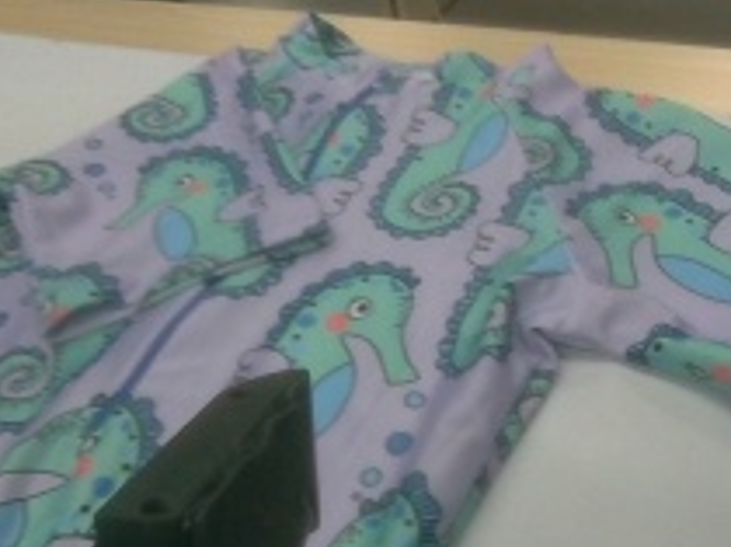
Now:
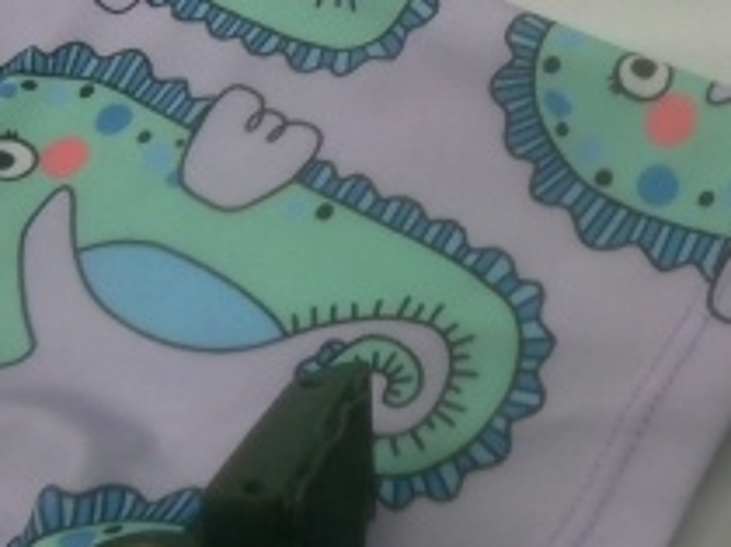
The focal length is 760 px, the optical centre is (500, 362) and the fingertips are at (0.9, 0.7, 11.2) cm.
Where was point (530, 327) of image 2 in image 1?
out of view
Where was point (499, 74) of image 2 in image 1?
out of view
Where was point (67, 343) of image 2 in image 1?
[654, 285]
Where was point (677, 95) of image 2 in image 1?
out of view
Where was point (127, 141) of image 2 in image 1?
[680, 221]
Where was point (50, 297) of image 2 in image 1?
[645, 268]
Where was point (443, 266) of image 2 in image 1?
out of view
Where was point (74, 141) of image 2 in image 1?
[654, 217]
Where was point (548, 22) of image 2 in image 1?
out of view
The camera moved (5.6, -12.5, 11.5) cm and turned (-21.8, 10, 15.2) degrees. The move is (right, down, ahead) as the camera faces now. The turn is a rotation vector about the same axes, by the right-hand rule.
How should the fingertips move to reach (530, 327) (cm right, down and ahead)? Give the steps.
Same point in image 1: out of view, so can't triangulate
Estimated depth ≈ 11.5 cm
Right of the camera = (x - centre x) · depth / focal length = (530 - 500) · 11.5 / 760 = 0.5 cm
Down from the camera = (y - centre y) · depth / focal length = (327 - 362) · 11.5 / 760 = -0.5 cm
From the fingertips = (right, down, depth) - fingertips = (0.5, -0.5, 11.5) - (0.9, 0.7, 11.2) = (-0.4, -1.2, 0.3) cm
Between the fingers? maybe
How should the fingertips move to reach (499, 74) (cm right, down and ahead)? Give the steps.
Same point in image 1: out of view, so can't triangulate
Estimated depth ≈ 12.7 cm
Right of the camera = (x - centre x) · depth / focal length = (499 - 500) · 12.7 / 760 = 0.0 cm
Down from the camera = (y - centre y) · depth / focal length = (74 - 362) · 12.7 / 760 = -4.8 cm
From the fingertips = (right, down, depth) - fingertips = (0.0, -4.8, 12.7) - (0.9, 0.7, 11.2) = (-0.9, -5.5, 1.5) cm
Between the fingers? no
